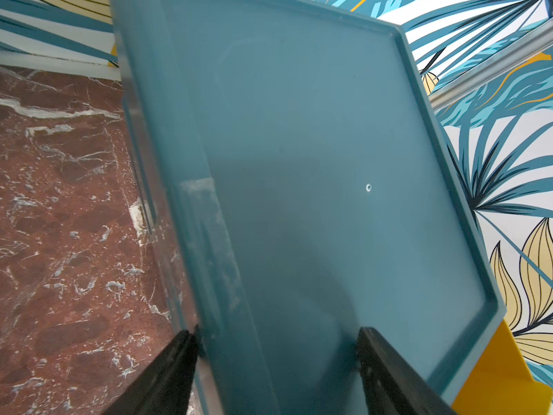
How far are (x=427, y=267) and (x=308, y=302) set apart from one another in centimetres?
8.7

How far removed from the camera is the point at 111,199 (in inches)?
10.00

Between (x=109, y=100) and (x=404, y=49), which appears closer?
(x=404, y=49)

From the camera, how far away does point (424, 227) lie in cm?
14.3

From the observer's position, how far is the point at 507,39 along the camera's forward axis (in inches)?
17.90

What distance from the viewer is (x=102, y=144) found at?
0.856 feet

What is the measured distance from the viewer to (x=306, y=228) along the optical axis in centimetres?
9.8

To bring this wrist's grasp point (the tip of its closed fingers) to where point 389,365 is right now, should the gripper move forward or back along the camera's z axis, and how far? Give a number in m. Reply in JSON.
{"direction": "back", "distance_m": 0.023}

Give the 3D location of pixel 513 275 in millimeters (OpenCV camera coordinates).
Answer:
(537, 145, 529)

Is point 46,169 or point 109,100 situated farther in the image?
point 109,100

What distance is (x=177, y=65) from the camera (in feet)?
0.268

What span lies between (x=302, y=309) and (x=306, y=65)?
111 millimetres

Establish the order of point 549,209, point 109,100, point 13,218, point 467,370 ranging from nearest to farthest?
point 467,370
point 13,218
point 109,100
point 549,209

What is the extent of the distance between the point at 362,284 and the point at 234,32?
0.121 meters

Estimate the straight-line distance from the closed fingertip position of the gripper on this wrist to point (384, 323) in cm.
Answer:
5.3

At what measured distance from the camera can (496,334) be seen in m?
0.173

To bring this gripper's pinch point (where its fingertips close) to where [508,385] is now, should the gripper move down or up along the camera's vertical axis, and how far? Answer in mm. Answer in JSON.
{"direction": "down", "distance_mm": 77}

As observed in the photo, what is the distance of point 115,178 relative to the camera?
0.854 feet

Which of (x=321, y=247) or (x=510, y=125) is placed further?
(x=510, y=125)

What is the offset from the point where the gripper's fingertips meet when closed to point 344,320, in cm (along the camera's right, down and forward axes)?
(2.9, -0.6, 0.2)

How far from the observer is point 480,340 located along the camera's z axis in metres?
0.138

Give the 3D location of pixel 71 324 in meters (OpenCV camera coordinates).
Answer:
(-0.194, 0.104, 0.218)

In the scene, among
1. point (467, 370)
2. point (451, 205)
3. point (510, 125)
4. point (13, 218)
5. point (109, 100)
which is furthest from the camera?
point (510, 125)

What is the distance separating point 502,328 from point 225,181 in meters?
0.221

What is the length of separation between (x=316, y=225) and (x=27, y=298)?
27.3 centimetres

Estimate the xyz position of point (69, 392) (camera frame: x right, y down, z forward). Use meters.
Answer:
(-0.186, 0.156, 0.208)

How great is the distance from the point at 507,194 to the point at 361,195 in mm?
622
